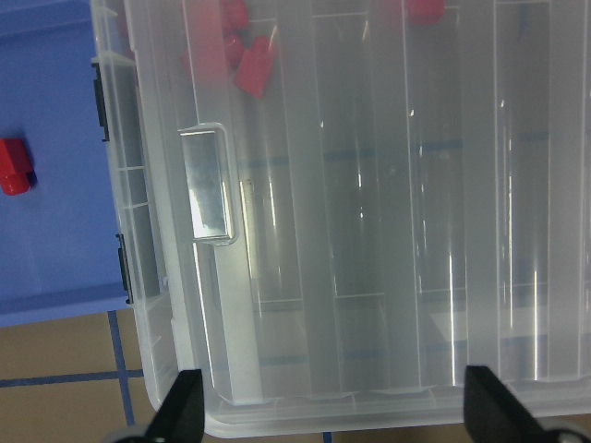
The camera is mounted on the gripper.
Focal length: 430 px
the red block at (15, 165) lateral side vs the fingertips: left
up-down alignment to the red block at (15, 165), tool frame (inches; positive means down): -3.3
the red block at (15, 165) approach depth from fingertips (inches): 11.7
